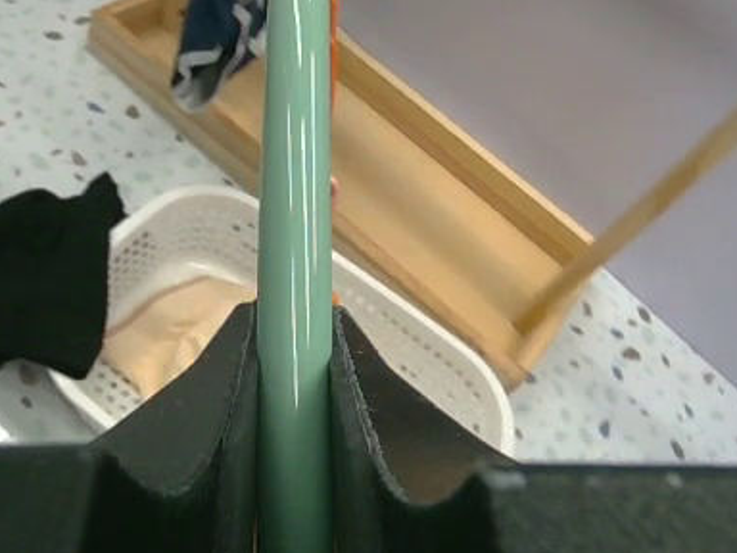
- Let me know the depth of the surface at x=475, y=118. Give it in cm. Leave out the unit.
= 92.2
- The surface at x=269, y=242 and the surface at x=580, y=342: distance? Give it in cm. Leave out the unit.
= 76.2
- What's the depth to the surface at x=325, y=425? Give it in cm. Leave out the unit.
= 11.2
